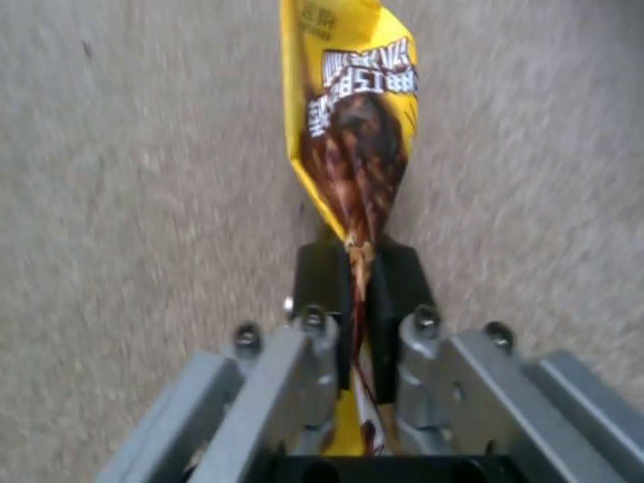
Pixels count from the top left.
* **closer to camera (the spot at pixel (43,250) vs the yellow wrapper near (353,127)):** The yellow wrapper near (353,127).
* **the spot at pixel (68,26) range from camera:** 8 in.
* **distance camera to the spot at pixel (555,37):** 7 in.
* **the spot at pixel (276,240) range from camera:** 6 in.
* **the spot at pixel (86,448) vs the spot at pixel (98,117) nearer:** The spot at pixel (86,448).
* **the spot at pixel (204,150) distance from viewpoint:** 7 in.
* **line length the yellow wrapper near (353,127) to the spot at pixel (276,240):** 2 in.
